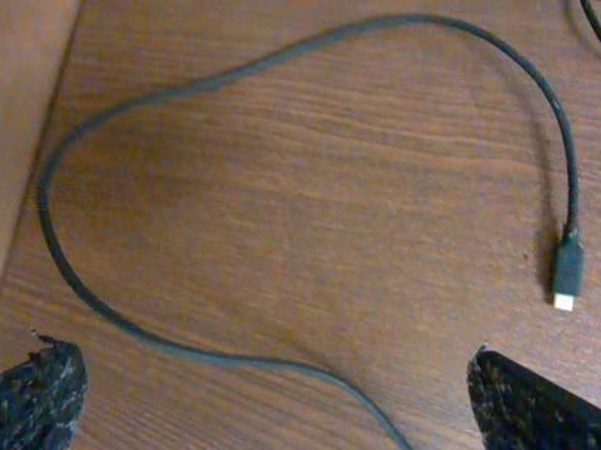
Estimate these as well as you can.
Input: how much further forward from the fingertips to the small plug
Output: approximately 0.097 m
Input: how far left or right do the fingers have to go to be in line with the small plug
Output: right: 0.136 m
